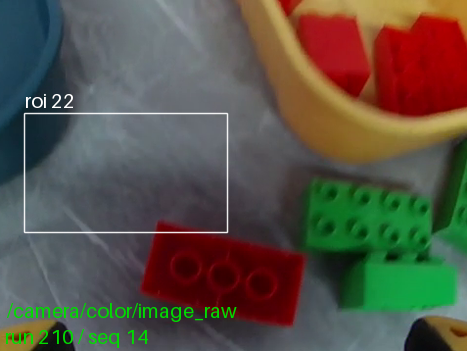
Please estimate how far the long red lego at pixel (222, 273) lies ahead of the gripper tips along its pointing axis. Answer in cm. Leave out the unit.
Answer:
6.4
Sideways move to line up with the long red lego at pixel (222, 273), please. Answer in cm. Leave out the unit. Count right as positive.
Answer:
-1.0
